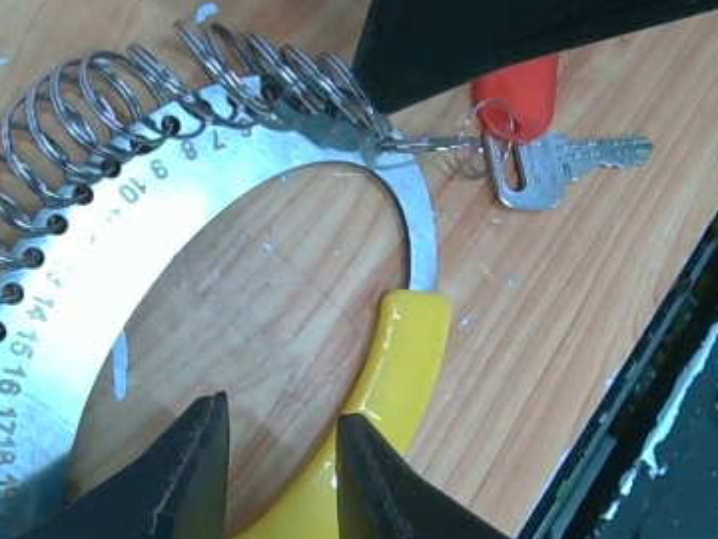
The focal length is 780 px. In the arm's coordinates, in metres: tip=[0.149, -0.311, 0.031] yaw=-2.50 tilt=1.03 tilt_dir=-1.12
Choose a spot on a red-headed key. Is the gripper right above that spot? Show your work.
Red-headed key: at (517, 102)
Where the gripper would land: (247, 425)
Error right in the image ≈ 0.065 m
Error up in the image ≈ 0.080 m
Image right, in the arm's axes = (cos(yaw), sin(yaw)) = (cos(-2.50), sin(-2.50)) = (-0.801, -0.598)
Image up, in the arm's axes = (-sin(yaw), cos(yaw)) = (0.598, -0.801)
Move = error right × image right + error up × image up = 0.065 × (-0.801, -0.598) + 0.080 × (0.598, -0.801) = (-0.004, -0.103) m
Goal = tip + move = (0.149, -0.311) + (-0.004, -0.103) = (0.145, -0.414) m
Length of the move = √((-0.004)² + (-0.103)²) = 0.103 m
Lined up (within 0.02 m)? 0.103 ≥ 0.02, so no
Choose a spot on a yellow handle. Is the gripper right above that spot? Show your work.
Yellow handle: at (375, 392)
Where the gripper would land: (247, 425)
Error right in the image ≈ 0.028 m
Error up in the image ≈ 0.008 m
Image right, in the arm's axes = (cos(yaw), sin(yaw)) = (cos(-2.50), sin(-2.50)) = (-0.801, -0.598)
Image up, in the arm's axes = (-sin(yaw), cos(yaw)) = (0.598, -0.801)
Move = error right × image right + error up × image up = 0.028 × (-0.801, -0.598) + 0.008 × (0.598, -0.801) = (-0.018, -0.023) m
Goal = tip + move = (0.149, -0.311) + (-0.018, -0.023) = (0.131, -0.334) m
Length of the move = √((-0.018)² + (-0.023)²) = 0.029 m
Lined up (within 0.02 m)? 0.029 ≥ 0.02, so no
